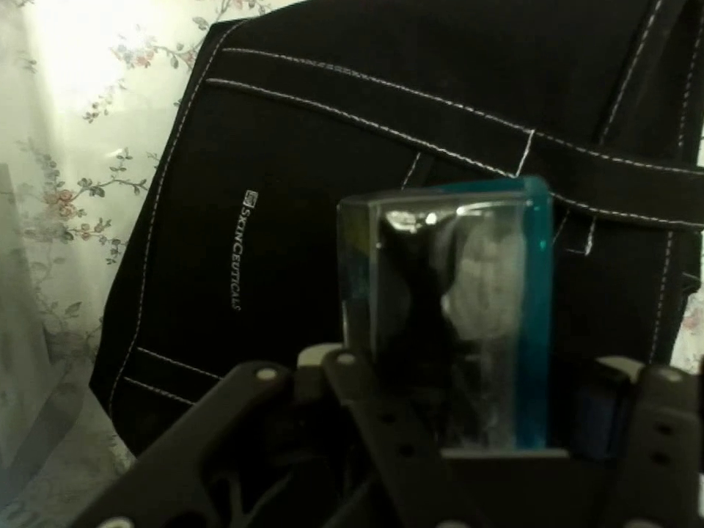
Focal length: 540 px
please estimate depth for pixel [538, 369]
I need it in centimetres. 13 cm.
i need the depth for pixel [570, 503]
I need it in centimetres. 9 cm.
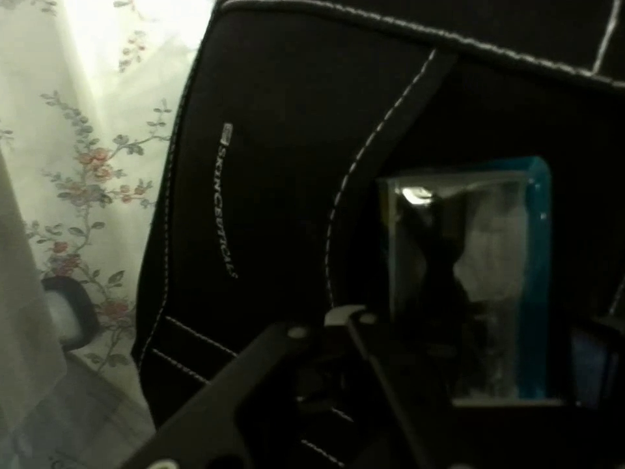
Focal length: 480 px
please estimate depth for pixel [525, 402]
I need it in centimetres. 9 cm.
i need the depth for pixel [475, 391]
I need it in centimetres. 14 cm.
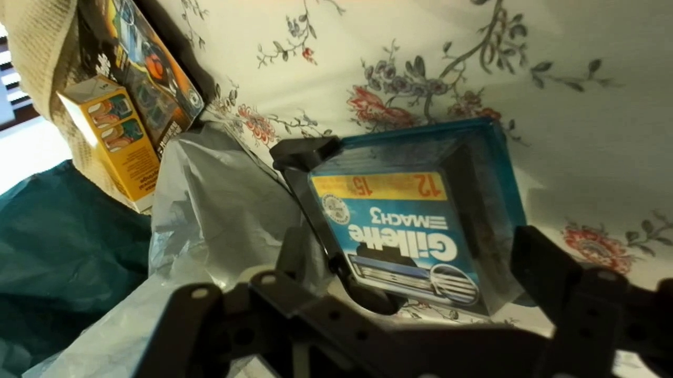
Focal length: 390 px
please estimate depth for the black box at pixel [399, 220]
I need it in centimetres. 18 cm.
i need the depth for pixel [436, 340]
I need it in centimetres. 9 cm.
